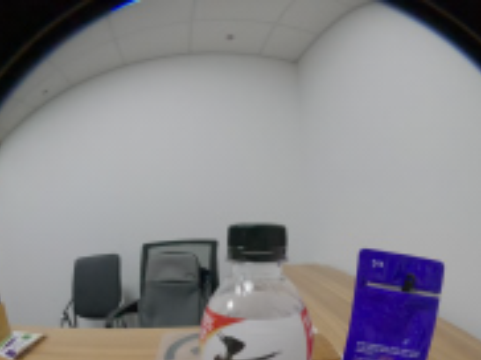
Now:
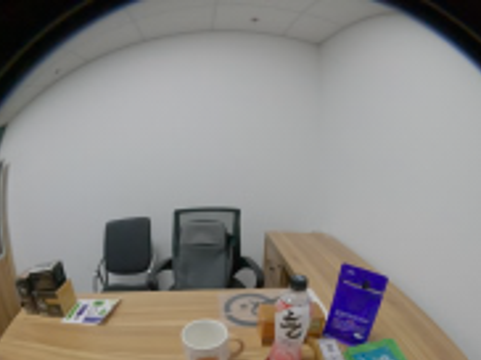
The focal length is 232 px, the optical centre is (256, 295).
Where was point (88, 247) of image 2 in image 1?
[61, 288]
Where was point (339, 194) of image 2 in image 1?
[332, 215]
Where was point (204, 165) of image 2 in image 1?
[180, 196]
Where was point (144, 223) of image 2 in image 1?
[112, 261]
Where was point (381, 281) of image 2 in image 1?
[435, 273]
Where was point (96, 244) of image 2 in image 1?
[69, 285]
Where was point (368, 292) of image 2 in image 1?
[414, 297]
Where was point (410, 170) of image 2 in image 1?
[413, 160]
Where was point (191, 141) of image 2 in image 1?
[165, 170]
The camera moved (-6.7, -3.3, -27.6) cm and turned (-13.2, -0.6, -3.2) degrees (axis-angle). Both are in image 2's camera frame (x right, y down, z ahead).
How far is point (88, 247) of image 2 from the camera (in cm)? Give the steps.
Same point in image 1: (61, 288)
Lens distortion: too large to triangulate
Depth ~ 155.0 cm
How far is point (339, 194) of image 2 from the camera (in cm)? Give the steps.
Same point in image 1: (332, 215)
Lens distortion: too large to triangulate
Depth ~ 135.3 cm
